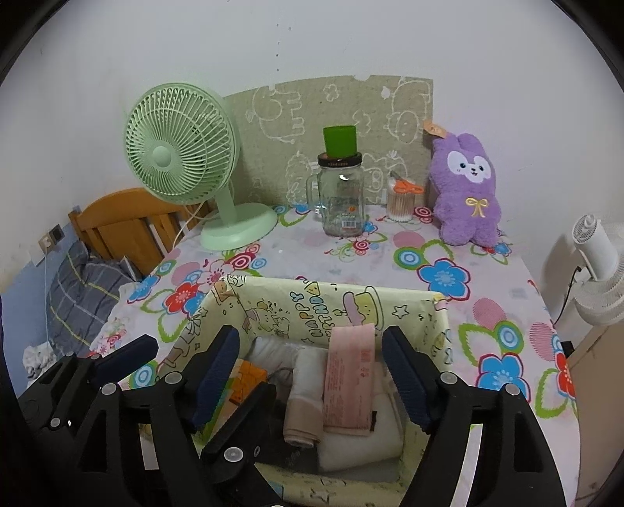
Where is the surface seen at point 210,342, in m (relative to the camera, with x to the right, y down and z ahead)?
(-0.086, 0.065, 0.189)

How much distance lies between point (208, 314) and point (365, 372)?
0.139 meters

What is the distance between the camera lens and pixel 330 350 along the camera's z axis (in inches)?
7.70

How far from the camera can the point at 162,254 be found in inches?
30.94

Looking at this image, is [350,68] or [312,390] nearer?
[312,390]

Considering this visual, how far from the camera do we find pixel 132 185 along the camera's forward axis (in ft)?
1.961

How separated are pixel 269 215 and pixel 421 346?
40.3 centimetres

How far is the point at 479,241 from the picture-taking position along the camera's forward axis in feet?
1.135

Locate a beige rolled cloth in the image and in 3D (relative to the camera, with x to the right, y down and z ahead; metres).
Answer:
[302,406], at (-0.006, 0.101, 0.154)

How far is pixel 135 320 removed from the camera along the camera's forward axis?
0.317 meters

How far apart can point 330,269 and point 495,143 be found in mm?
450

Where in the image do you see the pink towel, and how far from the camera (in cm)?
[348,386], 17.2 cm

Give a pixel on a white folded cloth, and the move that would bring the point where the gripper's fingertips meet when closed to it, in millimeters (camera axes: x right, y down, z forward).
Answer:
(359, 445), offset (37, 100, 15)

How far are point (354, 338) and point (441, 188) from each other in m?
0.329

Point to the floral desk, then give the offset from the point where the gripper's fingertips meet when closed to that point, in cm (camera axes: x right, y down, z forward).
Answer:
[449,250], offset (23.4, -6.6, 22.8)

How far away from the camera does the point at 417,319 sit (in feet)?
0.596

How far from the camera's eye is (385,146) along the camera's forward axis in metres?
0.428

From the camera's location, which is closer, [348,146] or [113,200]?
[348,146]

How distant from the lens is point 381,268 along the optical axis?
34.5 cm

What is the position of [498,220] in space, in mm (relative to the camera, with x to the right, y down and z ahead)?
(342, -85, 331)

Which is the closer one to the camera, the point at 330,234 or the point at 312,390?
the point at 312,390

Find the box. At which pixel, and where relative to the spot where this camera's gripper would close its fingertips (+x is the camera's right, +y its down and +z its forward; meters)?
(442, 324), offset (0.091, 0.003, 0.017)
